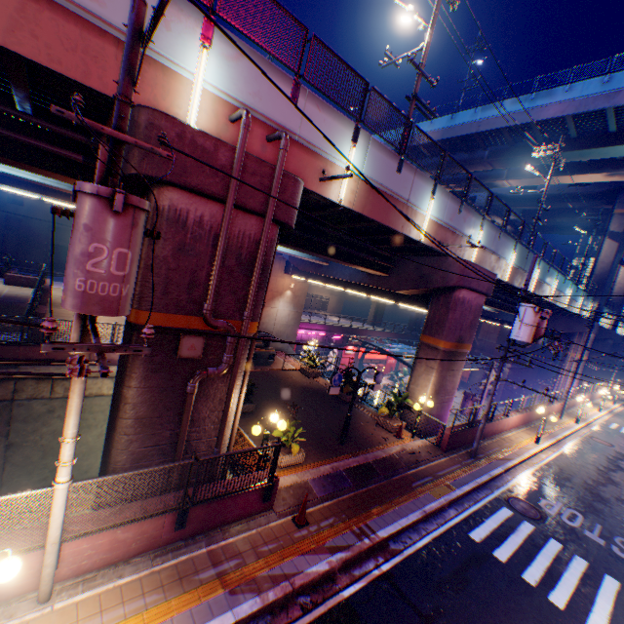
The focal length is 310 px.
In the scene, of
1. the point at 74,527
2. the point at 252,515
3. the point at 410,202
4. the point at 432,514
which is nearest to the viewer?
the point at 74,527

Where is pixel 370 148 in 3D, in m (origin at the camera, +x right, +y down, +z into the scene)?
(2.01, -5.66, 10.81)

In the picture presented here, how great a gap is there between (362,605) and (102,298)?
27.5 ft

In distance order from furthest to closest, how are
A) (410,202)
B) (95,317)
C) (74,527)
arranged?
(410,202)
(74,527)
(95,317)

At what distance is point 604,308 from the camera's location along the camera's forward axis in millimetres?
41250

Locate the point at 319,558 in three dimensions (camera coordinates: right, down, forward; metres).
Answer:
(0.18, 6.12, 7.76)

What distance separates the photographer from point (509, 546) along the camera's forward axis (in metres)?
10.1

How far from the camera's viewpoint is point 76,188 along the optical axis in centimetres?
387

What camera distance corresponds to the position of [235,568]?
6988 millimetres

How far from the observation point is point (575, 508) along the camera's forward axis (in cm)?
1328

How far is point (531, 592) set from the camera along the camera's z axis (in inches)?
335

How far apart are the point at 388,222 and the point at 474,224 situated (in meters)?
6.78

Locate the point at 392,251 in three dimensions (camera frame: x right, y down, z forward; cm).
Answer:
(465, -352, 1805)

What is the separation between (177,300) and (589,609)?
13520 mm

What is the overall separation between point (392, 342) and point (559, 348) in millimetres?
27858

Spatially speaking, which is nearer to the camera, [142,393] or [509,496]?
[142,393]

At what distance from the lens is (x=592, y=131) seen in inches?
1071

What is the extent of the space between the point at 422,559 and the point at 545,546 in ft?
16.8

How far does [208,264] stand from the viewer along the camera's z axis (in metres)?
7.65

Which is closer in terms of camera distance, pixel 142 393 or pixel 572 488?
pixel 142 393

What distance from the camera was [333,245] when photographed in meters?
14.9

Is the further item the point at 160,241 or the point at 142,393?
the point at 142,393

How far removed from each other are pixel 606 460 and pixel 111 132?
29012mm
